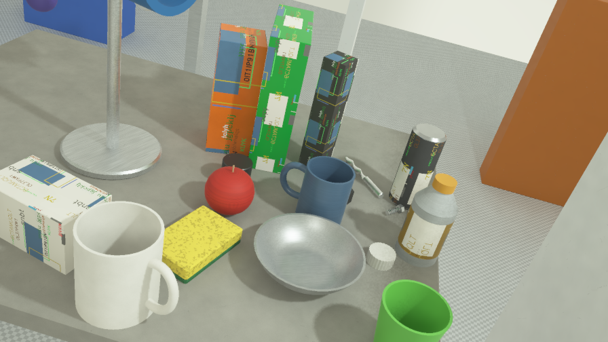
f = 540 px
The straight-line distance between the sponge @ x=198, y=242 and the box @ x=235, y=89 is 27 cm.
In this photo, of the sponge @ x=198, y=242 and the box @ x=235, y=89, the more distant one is the box.
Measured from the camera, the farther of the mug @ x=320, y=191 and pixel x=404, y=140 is pixel x=404, y=140.
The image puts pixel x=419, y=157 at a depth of 81 cm.
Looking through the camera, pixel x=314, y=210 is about 75 cm away.
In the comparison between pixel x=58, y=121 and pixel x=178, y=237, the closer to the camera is pixel x=178, y=237.
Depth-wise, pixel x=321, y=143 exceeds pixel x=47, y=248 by 26 cm.
